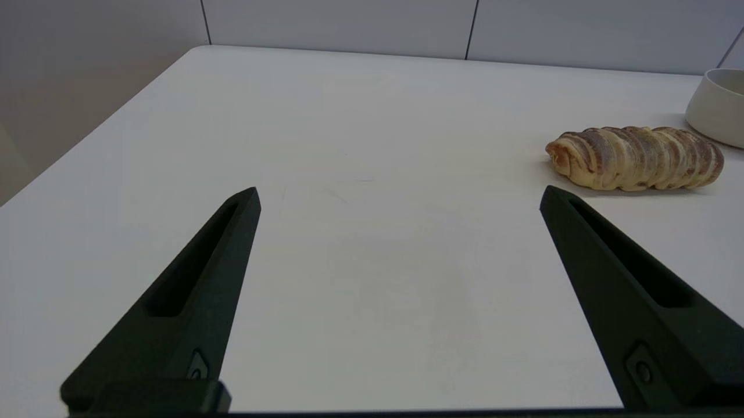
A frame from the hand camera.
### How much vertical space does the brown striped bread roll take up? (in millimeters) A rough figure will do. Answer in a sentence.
I'd say 46 mm.

